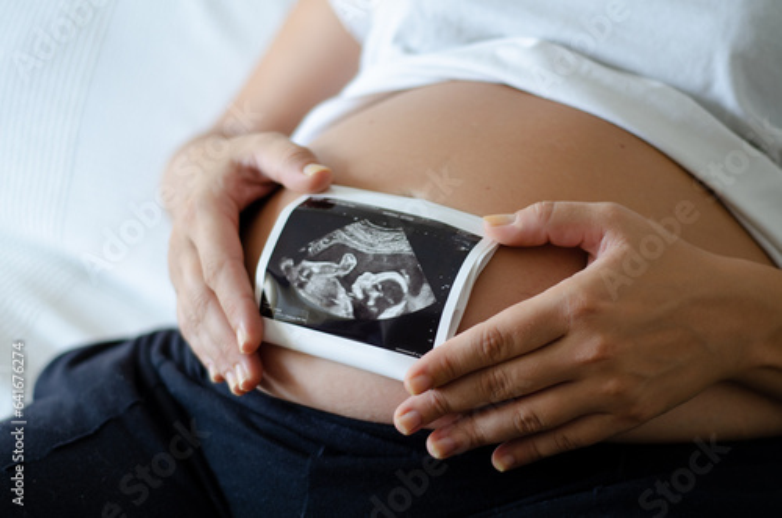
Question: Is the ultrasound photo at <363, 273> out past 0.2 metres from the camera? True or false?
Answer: True.

